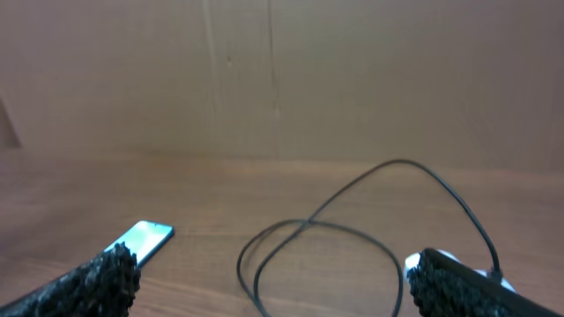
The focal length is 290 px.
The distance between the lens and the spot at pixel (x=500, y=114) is 537 millimetres.
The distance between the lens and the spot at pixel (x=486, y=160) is 579 millimetres.
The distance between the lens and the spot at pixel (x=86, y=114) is 770 millimetres.
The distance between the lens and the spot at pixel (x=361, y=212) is 476 millimetres.
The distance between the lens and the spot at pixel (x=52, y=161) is 766 millimetres.
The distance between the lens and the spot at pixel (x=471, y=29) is 491 millimetres.
